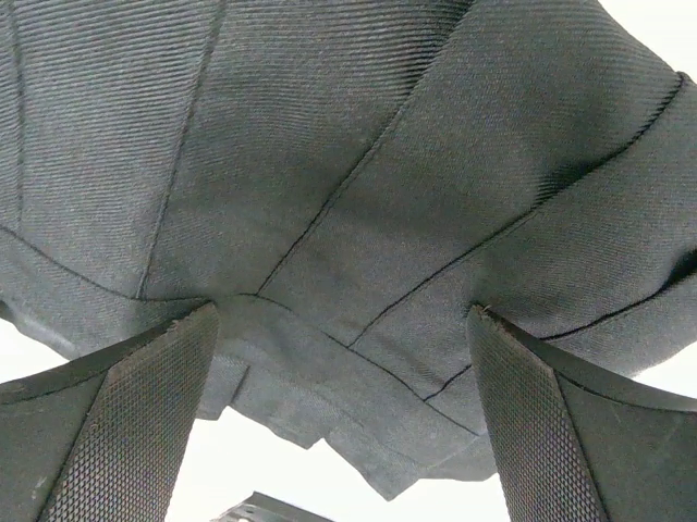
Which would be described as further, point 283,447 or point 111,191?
point 283,447

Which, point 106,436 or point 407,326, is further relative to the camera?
point 407,326

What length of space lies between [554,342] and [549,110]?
8.2 centimetres

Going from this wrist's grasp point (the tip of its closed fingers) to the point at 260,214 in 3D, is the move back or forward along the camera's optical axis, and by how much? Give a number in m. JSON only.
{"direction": "back", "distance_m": 0.026}

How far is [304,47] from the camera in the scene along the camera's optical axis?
0.088 metres

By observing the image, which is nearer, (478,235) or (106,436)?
(106,436)

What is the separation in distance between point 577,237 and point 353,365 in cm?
9.8

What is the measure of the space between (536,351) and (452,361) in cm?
6.8

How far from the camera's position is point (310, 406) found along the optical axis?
0.664ft

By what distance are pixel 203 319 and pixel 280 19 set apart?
9.0cm

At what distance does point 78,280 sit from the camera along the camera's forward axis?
134 millimetres

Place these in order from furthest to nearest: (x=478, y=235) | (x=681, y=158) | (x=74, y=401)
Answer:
(x=478, y=235), (x=681, y=158), (x=74, y=401)

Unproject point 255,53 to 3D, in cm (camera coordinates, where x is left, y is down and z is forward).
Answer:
(2.1, -4.2, 8.8)

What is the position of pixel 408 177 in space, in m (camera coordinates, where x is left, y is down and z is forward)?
(-0.013, -0.020, 0.108)

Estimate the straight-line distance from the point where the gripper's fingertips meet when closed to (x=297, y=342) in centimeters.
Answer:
3.1

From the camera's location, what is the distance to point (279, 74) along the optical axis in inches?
3.56

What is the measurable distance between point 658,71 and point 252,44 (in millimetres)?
84

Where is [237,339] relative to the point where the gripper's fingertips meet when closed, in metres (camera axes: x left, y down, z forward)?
(0.043, 0.014, 0.023)

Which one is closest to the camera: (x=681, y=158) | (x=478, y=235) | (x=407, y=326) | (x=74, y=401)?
(x=74, y=401)

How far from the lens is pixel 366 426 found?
0.198 metres

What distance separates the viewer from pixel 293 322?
16.1cm

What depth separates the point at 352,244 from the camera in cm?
12.7

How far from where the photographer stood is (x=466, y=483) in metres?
0.262

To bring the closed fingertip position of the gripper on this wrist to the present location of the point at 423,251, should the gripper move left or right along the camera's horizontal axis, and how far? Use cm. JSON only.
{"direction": "right", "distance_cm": 2.5}

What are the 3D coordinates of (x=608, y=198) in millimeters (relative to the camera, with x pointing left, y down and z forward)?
(-62, -15, 106)

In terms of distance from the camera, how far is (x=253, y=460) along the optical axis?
286mm

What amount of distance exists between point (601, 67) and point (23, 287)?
17.9 centimetres
